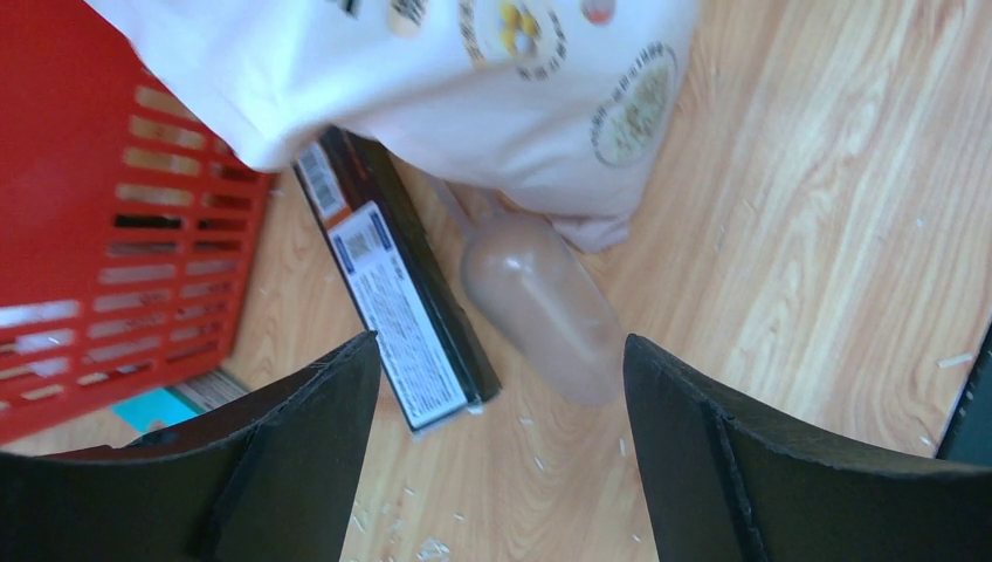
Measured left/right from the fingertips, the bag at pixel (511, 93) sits 3 millimeters to the right.
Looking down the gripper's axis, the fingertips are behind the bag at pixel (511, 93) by 74 millimeters.
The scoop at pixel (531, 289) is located 118 millimeters from the end effector's fingertips.
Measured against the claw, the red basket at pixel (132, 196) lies left.
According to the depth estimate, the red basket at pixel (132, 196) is 257 millimeters from the camera.
